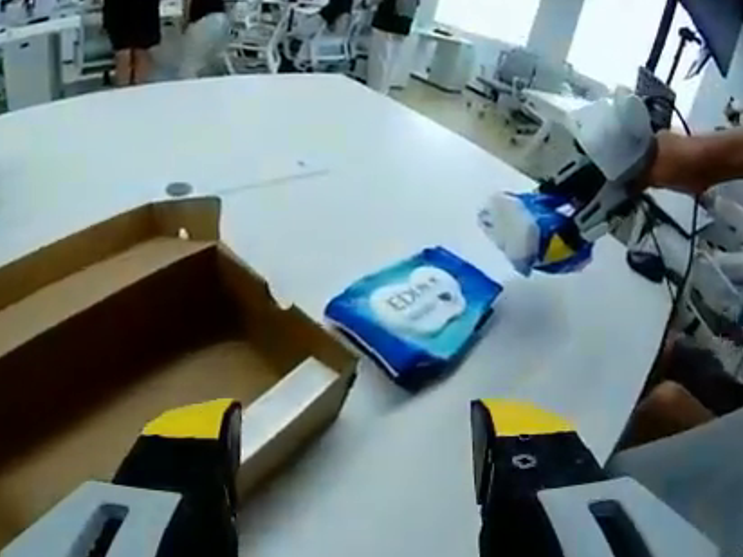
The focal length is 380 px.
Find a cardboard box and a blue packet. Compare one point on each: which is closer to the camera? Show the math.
Cardboard box: at (44, 365), depth ≈ 19.1 cm
Blue packet: at (415, 312), depth ≈ 35.5 cm
Depths: 19.1 < 35.5
Answer: cardboard box
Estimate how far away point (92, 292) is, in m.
0.238
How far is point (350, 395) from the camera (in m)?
0.309
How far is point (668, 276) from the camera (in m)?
0.568
